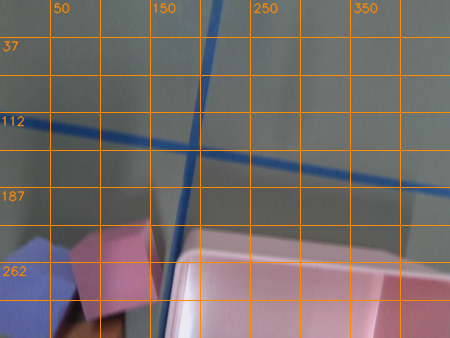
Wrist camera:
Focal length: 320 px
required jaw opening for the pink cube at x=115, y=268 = 7.3 centimeters.
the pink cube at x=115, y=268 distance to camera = 26.4 centimeters.
